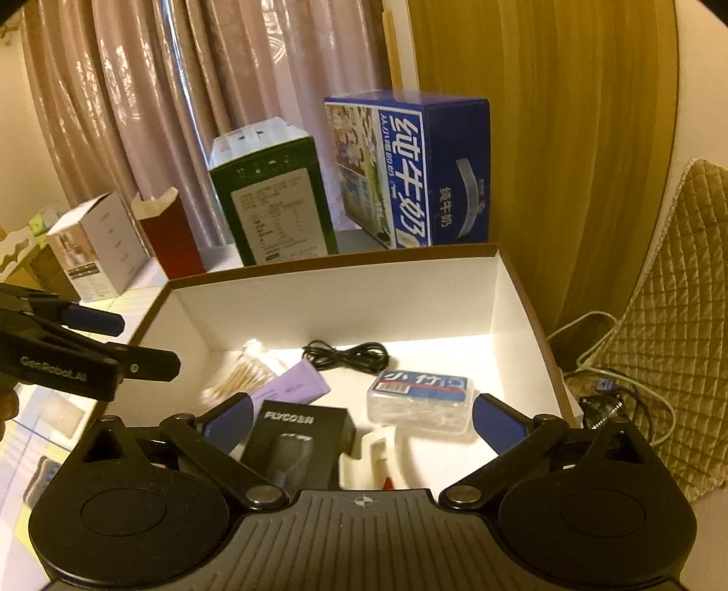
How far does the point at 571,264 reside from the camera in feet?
1.930

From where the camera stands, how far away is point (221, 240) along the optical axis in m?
1.467

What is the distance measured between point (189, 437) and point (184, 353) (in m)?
0.314

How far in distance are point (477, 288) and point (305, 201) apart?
227 mm

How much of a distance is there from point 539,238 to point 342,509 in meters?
0.625

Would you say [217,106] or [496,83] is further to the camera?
[217,106]

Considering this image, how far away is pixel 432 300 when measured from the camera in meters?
0.327

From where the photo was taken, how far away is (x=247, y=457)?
247 millimetres

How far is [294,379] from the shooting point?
33.6 centimetres

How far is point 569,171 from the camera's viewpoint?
0.463 metres

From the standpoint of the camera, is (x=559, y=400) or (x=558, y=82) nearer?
(x=559, y=400)

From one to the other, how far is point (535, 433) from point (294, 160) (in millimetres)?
371

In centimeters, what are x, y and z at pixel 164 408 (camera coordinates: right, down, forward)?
(-20.3, 9.8, 30.0)

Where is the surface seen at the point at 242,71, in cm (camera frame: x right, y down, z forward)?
(-45.6, -92.9, 100.5)

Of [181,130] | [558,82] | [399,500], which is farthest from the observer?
[181,130]

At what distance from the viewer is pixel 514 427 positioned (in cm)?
9.7

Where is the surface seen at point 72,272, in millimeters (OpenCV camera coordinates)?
(-597, -85, 509)

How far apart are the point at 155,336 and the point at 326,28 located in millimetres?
1237

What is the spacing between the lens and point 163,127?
111.6 cm

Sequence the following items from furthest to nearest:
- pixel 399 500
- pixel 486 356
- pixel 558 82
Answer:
pixel 558 82 → pixel 486 356 → pixel 399 500

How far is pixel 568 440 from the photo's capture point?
7.4 centimetres

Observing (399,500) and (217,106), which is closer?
(399,500)

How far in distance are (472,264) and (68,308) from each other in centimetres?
34.2
